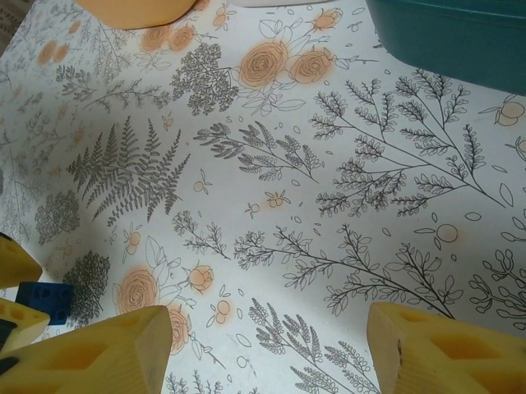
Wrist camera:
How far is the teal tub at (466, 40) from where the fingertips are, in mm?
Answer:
134
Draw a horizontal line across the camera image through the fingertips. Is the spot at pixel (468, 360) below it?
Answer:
yes
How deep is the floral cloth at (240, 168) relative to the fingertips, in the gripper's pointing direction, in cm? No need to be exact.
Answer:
14
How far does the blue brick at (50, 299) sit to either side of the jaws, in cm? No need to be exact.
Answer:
left: 17
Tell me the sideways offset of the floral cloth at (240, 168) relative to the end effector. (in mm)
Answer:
left: 17
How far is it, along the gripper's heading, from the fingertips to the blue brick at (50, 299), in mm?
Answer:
119
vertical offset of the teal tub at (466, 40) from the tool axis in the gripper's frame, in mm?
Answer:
up: 75
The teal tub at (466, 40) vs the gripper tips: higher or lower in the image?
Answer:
higher
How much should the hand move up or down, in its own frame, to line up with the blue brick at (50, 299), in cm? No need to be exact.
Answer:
down: 10
